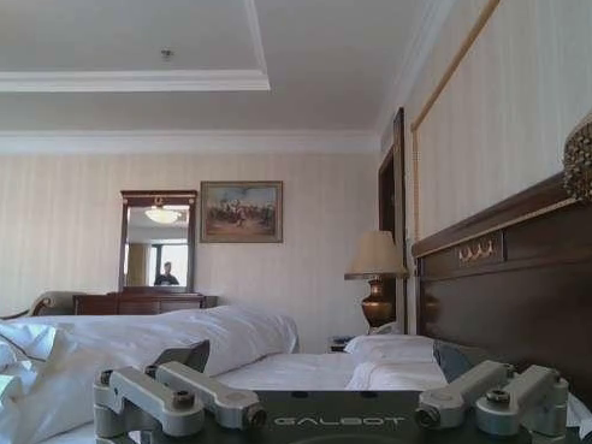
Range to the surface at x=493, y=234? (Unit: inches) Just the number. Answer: 63.2
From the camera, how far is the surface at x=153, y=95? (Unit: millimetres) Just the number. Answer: 3889
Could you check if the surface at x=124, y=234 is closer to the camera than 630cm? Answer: Yes
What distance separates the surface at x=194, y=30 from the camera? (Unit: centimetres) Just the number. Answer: 317.7
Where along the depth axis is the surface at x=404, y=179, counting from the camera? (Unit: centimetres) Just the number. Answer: 339.3
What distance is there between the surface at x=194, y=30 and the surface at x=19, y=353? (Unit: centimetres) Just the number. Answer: 266.5
